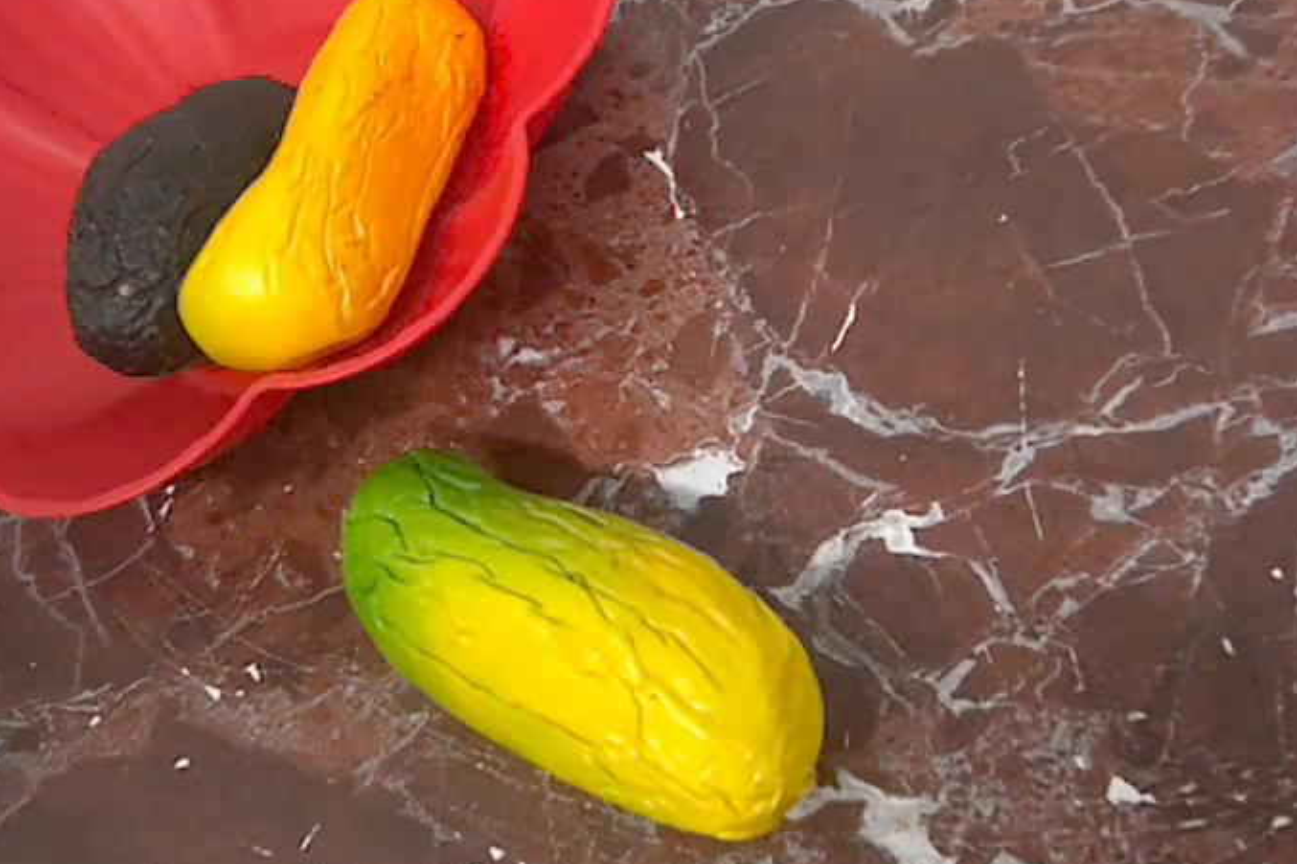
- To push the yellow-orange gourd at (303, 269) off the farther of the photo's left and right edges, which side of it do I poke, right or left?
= left
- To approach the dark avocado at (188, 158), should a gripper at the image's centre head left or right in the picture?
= left
